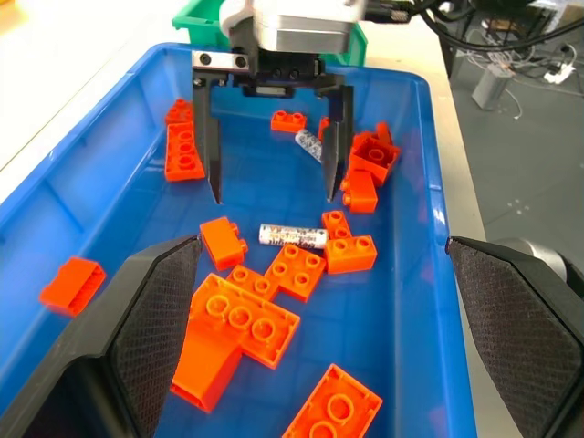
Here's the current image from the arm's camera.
How much farther away does the point at (316, 348) sit than the point at (190, 380), in millimetres?
Around 34 mm, I think.
Measure the point at (308, 16) to the point at (221, 243), straight line. Give it in millimetres.
Just about 139 mm.
How far into the scene is the point at (113, 159), counting from the camera, in millimetres?
Roughly 258 mm.
Which of the point at (308, 16) and the point at (376, 145) is at the greater distance from the camera?
Farther: the point at (376, 145)
Determine whether the point at (221, 243) is positioned at a distance of less than 500 mm from the camera. Yes or no?
Yes.
The point at (326, 420) is how far from the camera, in millimetres?
It's 165 mm away.
Could you tell me how far apart the point at (316, 348) and the point at (326, 420) really are, in millimetres?
It's about 41 mm.
